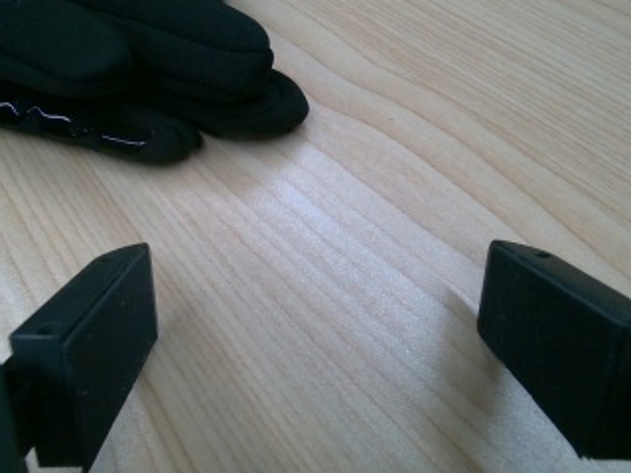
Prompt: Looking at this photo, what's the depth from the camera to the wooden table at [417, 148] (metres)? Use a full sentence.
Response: In camera coordinates, the wooden table at [417, 148] has a depth of 0.132 m.

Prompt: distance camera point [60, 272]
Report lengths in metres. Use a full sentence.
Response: From the lens, point [60, 272] is about 0.104 m away.

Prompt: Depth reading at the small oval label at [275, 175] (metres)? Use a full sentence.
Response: I can't find the small oval label in this picture.

